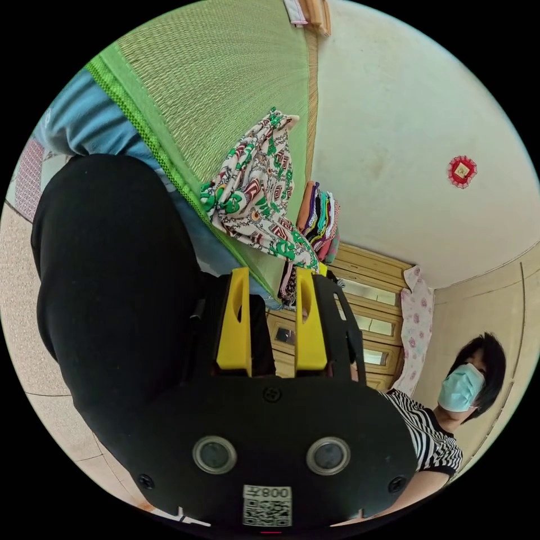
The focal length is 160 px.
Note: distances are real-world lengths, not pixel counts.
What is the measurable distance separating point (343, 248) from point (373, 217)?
0.803m

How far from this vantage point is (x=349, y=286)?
228.8 centimetres

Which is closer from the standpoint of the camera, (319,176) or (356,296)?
(319,176)

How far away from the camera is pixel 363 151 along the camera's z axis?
97.3cm

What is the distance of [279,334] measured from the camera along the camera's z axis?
2257mm

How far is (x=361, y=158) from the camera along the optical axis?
1.058 m

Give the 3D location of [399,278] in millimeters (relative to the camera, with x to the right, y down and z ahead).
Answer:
(2095, 78, 2110)

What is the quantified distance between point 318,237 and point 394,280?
5.828ft

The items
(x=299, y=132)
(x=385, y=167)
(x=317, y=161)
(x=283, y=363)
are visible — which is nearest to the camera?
(x=299, y=132)

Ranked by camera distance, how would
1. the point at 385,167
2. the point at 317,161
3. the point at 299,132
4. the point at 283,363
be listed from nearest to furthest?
the point at 299,132
the point at 385,167
the point at 317,161
the point at 283,363

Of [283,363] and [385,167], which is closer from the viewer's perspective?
[385,167]

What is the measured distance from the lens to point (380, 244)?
2.104 meters

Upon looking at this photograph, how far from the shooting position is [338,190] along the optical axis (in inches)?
60.31

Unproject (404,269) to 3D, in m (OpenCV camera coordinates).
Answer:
(2.233, -0.071, 2.134)

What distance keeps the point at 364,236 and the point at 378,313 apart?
118.8 centimetres

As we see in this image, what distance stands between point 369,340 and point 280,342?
1361 millimetres

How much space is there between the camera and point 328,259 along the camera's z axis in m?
1.917

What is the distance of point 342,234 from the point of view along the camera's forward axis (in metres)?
2.280

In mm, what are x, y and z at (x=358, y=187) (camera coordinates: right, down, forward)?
(903, -898, 1368)

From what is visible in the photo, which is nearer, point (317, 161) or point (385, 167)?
point (385, 167)

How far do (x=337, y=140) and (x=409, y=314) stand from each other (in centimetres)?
252.3

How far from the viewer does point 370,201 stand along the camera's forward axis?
1.465 metres

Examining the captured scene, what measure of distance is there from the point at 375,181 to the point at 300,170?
0.916 meters
